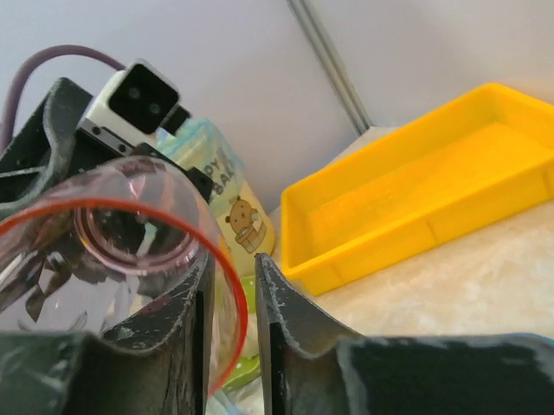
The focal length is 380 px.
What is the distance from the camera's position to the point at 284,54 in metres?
0.799

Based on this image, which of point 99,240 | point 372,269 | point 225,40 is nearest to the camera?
point 99,240

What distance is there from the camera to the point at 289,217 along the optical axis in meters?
0.615

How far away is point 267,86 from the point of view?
79.5 centimetres

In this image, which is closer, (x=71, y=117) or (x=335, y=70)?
(x=71, y=117)

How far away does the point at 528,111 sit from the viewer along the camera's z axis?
506mm

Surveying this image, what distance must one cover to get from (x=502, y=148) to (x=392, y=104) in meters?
0.286

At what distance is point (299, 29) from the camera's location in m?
0.806

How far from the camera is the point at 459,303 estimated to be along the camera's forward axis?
39.3cm

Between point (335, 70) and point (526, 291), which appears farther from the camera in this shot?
point (335, 70)

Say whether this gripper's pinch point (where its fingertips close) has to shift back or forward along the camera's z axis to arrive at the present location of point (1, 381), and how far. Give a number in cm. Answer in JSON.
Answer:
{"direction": "back", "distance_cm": 11.8}

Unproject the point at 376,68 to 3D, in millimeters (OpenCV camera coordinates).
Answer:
(197, -277, 763)

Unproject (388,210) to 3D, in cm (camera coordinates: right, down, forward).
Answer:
(16.6, 0.5, 57.8)

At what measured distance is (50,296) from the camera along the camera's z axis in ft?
0.484

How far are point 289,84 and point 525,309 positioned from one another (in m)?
0.617

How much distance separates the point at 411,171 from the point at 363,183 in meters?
0.080

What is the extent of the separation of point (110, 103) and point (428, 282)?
37.5 centimetres

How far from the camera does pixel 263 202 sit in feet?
2.733

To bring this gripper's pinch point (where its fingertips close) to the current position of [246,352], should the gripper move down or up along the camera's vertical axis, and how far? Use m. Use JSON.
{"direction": "down", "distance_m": 0.158}

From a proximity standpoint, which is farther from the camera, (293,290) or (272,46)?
(272,46)

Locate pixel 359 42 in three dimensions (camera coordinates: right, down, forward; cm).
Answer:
(16.2, -32.6, 75.5)

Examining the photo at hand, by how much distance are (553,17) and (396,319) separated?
0.414m

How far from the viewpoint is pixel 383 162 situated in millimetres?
652

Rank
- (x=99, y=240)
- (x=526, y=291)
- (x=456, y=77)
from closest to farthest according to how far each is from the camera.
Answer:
1. (x=99, y=240)
2. (x=526, y=291)
3. (x=456, y=77)

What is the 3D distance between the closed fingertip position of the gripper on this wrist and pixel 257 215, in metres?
0.481

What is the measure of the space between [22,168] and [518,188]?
461 mm

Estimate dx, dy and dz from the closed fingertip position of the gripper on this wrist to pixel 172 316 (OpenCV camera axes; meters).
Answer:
(-0.008, 0.004, -0.063)
